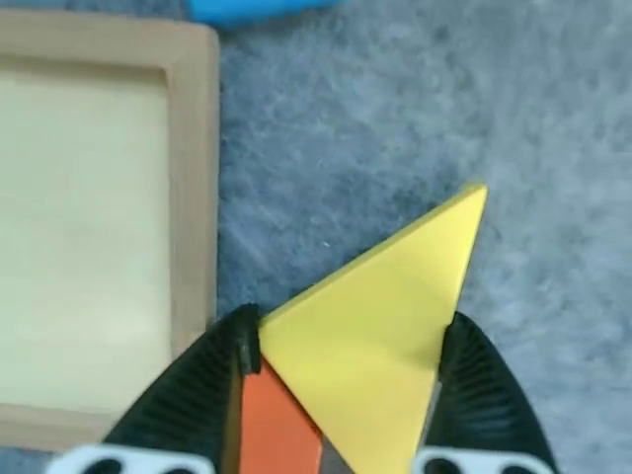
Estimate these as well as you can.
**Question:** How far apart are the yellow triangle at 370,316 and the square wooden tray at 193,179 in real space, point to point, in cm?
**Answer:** 6.1 centimetres

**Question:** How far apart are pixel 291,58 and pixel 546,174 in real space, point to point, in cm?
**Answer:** 7.6 centimetres

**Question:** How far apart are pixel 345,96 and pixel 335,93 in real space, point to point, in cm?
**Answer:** 0.3 centimetres

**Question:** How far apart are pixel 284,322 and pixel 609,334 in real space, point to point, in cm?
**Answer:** 9.7 centimetres

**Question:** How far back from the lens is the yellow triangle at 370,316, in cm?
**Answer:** 11.7 centimetres

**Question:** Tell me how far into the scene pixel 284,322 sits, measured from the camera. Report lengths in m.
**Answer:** 0.118 metres

